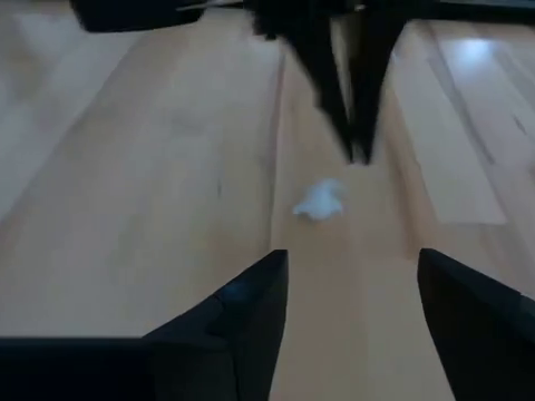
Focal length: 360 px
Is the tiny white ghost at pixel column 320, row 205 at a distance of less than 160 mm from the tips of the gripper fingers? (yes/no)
Yes
